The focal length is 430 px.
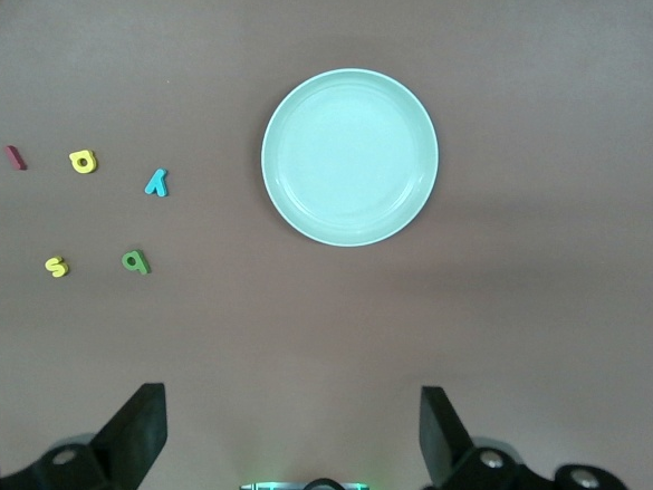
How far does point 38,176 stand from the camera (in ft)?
1.661

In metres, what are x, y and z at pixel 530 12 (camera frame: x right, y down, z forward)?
(0.223, -0.253, 0.463)

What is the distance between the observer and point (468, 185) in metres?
0.521

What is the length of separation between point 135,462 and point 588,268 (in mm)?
588

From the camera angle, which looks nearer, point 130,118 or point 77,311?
point 130,118

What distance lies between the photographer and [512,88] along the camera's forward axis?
1.598 feet

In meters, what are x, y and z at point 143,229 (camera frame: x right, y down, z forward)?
(-0.226, -0.019, 0.530)

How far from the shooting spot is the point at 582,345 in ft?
1.952

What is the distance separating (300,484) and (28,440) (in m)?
0.405

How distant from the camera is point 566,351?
0.597 metres

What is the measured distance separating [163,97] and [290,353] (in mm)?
358

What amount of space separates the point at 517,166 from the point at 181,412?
559 mm

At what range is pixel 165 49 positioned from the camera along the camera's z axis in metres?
0.466

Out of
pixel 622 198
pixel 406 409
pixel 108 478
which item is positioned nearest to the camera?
pixel 108 478

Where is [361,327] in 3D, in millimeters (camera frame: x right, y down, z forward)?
(46, 110, 579)

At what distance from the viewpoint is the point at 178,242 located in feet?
1.760

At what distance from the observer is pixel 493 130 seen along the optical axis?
1.644ft

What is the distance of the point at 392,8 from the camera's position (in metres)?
0.459

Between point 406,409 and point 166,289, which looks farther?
point 406,409

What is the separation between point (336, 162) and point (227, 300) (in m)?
0.228

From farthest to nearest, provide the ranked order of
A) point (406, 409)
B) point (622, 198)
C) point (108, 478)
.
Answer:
point (406, 409), point (622, 198), point (108, 478)

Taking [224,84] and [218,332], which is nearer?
[224,84]

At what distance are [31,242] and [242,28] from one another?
36.7 cm
